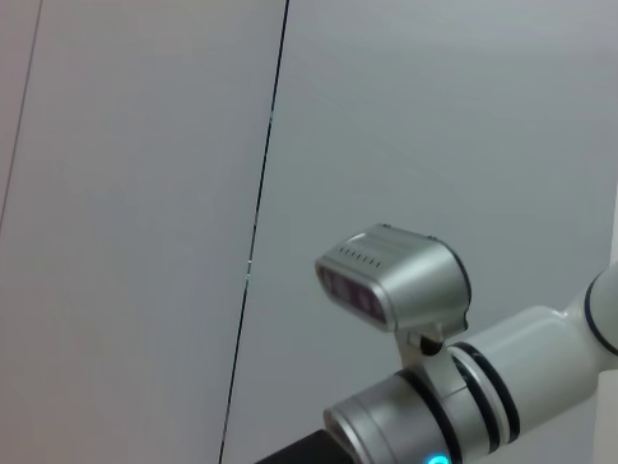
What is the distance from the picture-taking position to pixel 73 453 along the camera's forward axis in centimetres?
66.0

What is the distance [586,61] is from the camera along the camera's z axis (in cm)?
89.0

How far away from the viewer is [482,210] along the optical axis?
885mm

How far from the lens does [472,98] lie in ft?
3.004

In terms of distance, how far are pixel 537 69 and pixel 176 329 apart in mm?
498

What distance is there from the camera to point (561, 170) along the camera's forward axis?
87.2cm

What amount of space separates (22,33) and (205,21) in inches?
10.96

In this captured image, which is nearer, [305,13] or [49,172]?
[49,172]

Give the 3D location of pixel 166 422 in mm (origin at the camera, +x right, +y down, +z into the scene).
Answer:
(-148, 198, 796)

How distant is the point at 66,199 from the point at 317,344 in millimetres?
376

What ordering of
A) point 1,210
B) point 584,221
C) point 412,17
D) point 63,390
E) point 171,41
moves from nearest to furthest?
1. point 1,210
2. point 63,390
3. point 171,41
4. point 584,221
5. point 412,17

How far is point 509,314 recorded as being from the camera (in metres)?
0.854

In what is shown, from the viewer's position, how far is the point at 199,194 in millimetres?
831

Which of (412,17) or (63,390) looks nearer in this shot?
(63,390)

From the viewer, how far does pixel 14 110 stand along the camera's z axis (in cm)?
57.5

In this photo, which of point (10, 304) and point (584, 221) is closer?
point (10, 304)

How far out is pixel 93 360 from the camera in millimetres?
680

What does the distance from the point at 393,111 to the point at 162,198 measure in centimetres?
32.0

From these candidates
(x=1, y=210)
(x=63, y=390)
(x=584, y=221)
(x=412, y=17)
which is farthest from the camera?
(x=412, y=17)

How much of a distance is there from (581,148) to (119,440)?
0.576 m

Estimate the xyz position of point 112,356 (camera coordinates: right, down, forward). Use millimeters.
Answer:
(-180, 114, 706)

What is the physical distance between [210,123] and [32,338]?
13.08 inches

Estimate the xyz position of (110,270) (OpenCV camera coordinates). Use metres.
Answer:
(-0.179, 0.035, 0.695)
